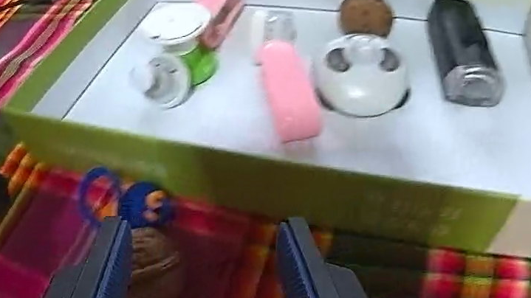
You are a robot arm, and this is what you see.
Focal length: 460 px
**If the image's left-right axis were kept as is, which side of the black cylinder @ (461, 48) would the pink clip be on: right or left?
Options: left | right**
left

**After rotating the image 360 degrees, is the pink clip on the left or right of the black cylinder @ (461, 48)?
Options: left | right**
left

